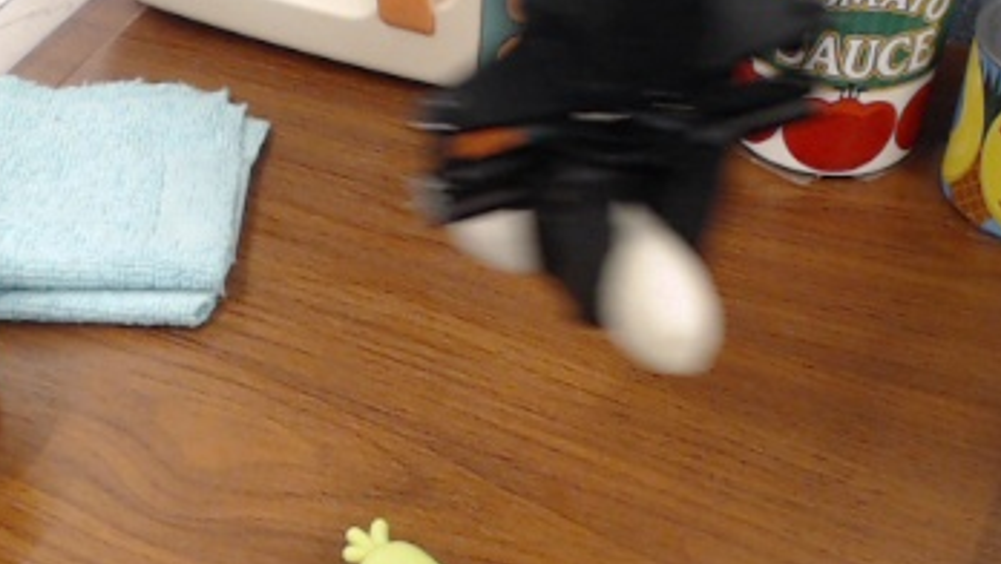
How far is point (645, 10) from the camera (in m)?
0.37
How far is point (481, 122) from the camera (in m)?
0.37
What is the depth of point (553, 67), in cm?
38.6
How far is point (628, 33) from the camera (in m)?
0.37
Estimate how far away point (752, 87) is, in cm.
41.0
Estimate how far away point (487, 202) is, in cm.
39.3
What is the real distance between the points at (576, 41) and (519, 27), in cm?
2.5
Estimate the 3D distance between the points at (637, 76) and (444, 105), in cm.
4.2
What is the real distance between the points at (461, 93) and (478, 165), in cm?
1.8
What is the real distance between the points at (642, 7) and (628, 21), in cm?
0.4
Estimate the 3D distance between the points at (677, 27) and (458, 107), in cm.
5.0
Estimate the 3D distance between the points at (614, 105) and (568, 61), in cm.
1.5
